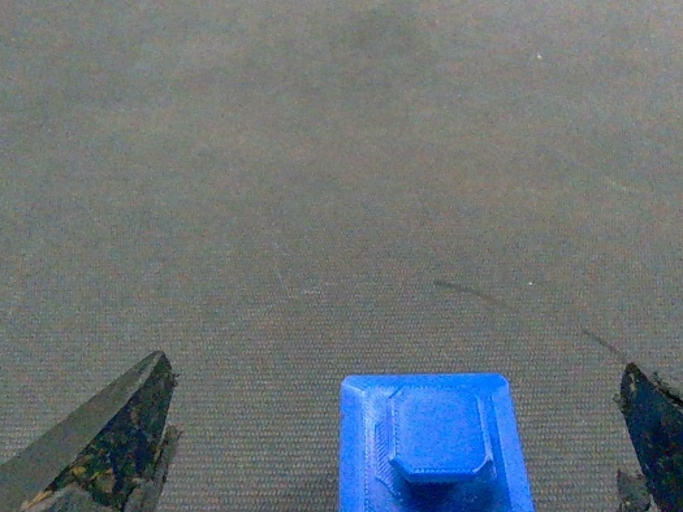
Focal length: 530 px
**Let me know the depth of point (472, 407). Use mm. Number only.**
116

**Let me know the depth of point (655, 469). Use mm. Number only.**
89

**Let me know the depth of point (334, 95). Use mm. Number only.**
386

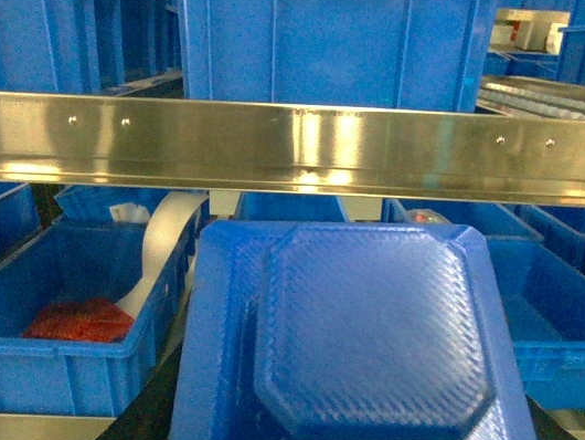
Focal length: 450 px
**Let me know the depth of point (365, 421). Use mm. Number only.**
62

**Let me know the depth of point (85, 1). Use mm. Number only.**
484

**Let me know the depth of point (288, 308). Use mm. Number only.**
66

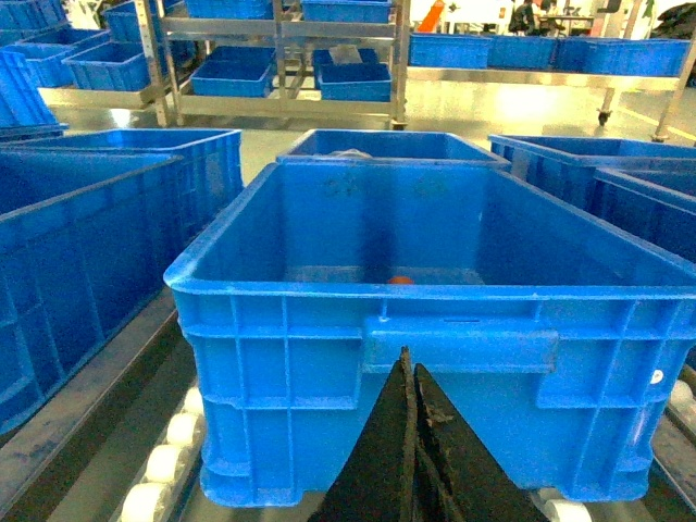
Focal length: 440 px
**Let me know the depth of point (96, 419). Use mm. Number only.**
344

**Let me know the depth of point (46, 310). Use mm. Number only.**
367

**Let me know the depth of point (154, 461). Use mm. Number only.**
324

